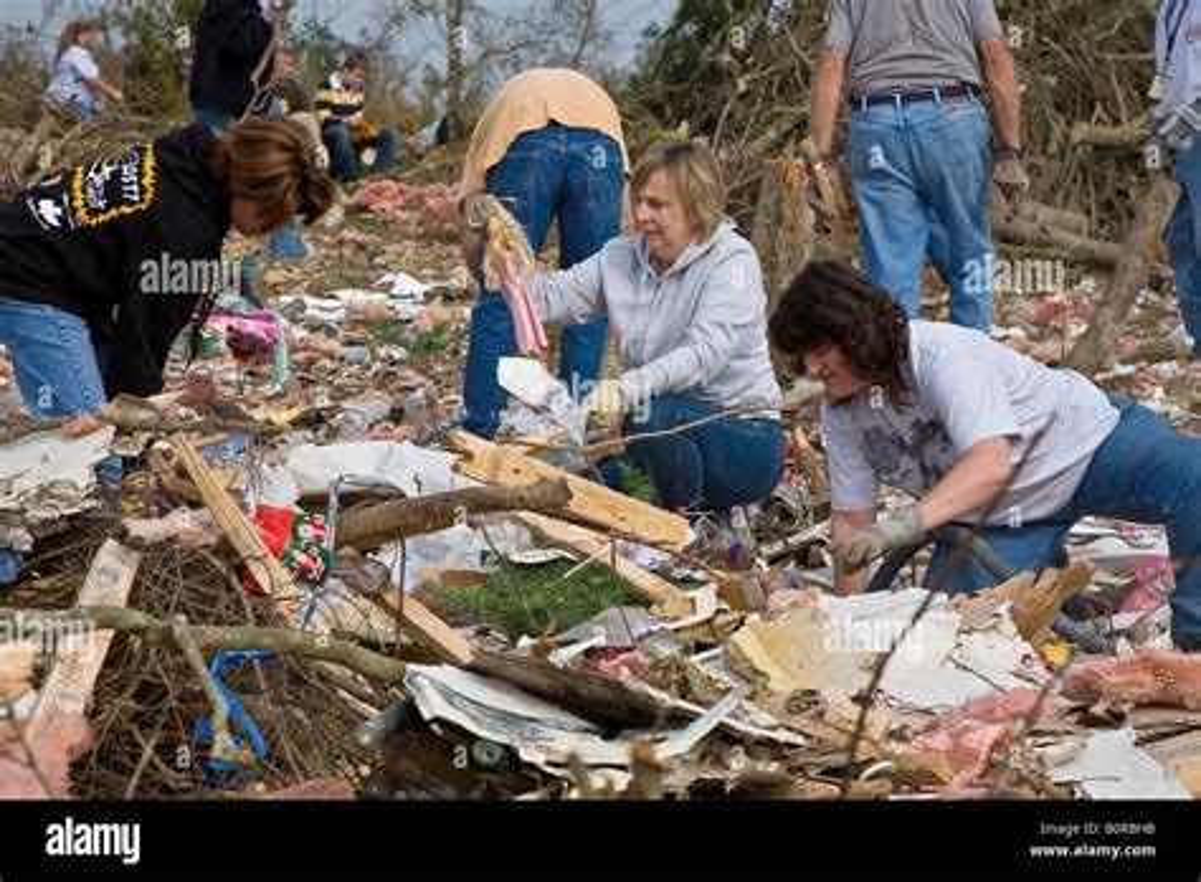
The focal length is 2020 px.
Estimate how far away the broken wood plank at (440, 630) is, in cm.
427.7
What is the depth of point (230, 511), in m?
4.41
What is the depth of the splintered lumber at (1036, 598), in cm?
475.0
